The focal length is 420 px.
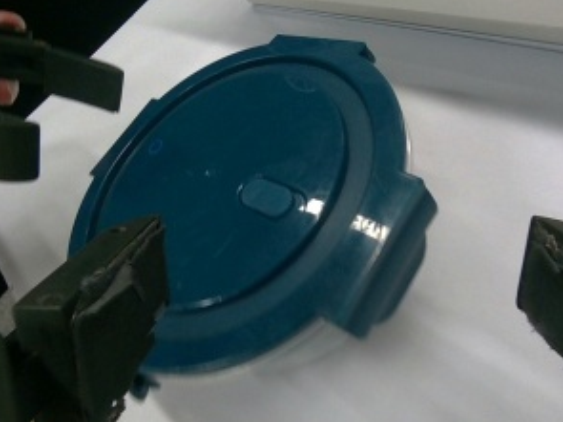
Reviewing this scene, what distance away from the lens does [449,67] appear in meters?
0.226

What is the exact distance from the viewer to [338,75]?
162mm

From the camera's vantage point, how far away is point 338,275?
0.119m

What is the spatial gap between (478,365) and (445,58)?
16.6cm

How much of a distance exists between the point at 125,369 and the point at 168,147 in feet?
0.415

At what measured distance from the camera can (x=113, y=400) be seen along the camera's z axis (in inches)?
2.67

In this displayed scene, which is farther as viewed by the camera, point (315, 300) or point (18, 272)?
point (18, 272)

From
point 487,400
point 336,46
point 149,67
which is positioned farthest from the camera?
point 149,67

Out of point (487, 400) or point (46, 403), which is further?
point (487, 400)

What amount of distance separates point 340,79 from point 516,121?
9.4 centimetres

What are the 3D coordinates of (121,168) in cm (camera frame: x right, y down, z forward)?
(-7.2, -1.9, 19.3)

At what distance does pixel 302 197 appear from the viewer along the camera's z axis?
0.137 meters

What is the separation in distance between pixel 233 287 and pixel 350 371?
7.2 centimetres

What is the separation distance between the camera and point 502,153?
0.186 meters

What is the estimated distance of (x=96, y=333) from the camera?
0.210 feet

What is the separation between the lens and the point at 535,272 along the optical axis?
0.263 feet

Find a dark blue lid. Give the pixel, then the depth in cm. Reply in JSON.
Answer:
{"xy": [228, 203], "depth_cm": 15.0}

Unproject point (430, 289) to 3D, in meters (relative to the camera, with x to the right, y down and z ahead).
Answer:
(0.063, 0.033, 0.171)
